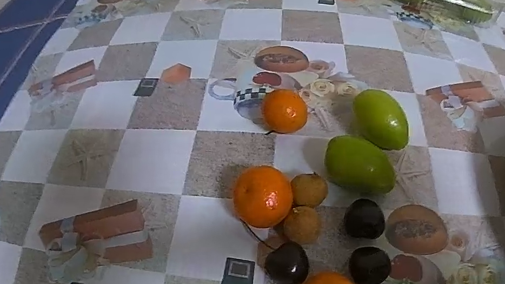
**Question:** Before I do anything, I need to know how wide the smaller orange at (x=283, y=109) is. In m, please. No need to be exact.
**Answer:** 0.04 m.

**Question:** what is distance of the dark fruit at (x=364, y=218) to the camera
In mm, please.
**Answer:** 206 mm.

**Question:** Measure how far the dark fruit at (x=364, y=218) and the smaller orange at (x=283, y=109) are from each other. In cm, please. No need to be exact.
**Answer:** 10 cm.

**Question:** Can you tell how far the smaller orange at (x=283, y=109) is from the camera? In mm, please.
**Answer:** 245 mm.

